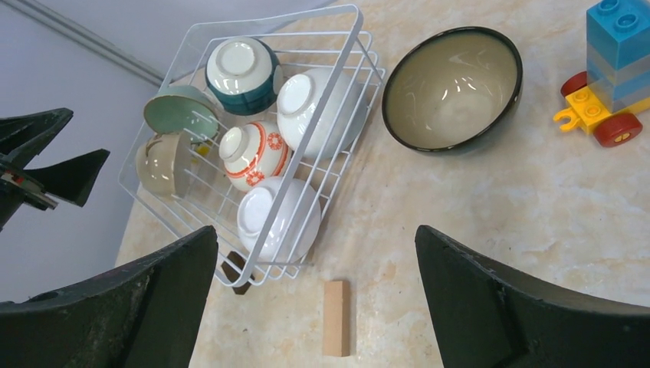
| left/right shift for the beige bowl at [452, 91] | right: 14 centimetres |
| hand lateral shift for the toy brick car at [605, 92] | right: 21 centimetres |
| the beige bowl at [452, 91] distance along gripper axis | 22 centimetres |
